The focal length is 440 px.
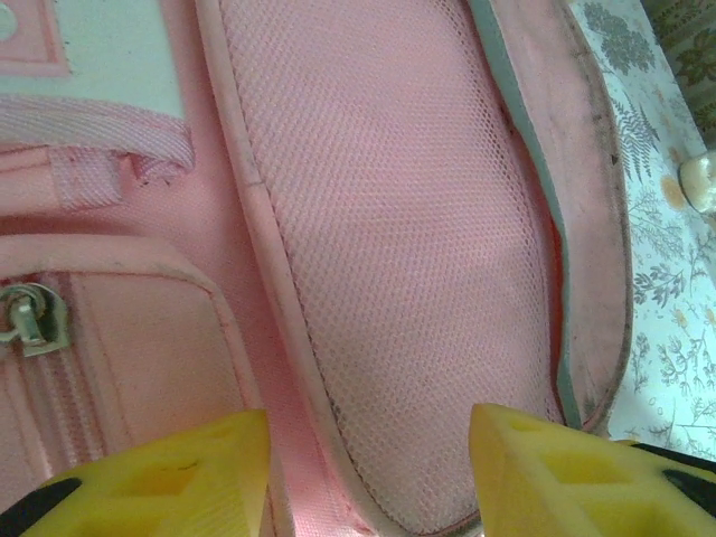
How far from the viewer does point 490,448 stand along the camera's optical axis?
0.261 feet

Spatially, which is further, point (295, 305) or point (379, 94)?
point (379, 94)

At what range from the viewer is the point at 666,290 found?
15.53 inches

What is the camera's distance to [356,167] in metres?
0.120

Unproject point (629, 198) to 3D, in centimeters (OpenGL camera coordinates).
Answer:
(25.1, 6.6, -40.5)

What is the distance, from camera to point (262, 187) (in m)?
0.105

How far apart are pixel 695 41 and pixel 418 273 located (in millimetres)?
679

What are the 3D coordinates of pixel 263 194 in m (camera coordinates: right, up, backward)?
(-0.024, 0.018, -0.105)

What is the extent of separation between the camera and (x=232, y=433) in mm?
79

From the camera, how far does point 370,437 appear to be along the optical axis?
0.106m

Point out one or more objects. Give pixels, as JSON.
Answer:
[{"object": "mesh panel", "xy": [413, 256]}]

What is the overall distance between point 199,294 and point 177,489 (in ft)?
0.129

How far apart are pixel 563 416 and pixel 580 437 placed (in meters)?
0.088

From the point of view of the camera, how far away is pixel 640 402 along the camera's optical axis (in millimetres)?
333

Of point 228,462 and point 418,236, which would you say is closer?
point 228,462

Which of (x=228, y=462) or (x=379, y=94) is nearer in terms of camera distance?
(x=228, y=462)

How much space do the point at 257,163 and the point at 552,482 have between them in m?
0.088

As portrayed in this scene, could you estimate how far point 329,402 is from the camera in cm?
10.3
